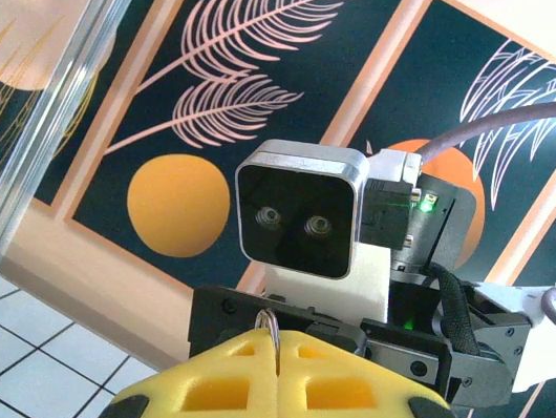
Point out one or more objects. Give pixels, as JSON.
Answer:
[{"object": "keyring", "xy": [269, 322]}]

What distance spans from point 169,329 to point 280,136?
15.13 inches

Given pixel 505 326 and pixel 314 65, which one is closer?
pixel 505 326

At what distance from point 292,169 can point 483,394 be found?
0.190 meters

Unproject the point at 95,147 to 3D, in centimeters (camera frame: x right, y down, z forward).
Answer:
(-31.1, -10.5, 69.8)

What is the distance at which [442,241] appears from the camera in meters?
0.240

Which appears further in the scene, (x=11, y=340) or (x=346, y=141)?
(x=346, y=141)

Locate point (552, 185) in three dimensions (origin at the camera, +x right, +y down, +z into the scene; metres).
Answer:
(0.443, -0.038, 0.673)

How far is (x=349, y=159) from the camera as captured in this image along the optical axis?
0.139m

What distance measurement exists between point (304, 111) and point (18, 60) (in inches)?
16.85

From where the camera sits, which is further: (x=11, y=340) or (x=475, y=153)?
(x=475, y=153)

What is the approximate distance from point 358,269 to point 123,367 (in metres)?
0.558

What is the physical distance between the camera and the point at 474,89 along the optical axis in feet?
2.166

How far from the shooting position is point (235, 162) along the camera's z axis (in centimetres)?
69.2

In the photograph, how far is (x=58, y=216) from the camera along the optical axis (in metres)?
0.712

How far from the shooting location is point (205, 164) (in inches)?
27.36

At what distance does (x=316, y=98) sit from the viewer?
0.674m

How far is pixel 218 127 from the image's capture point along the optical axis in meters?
0.687
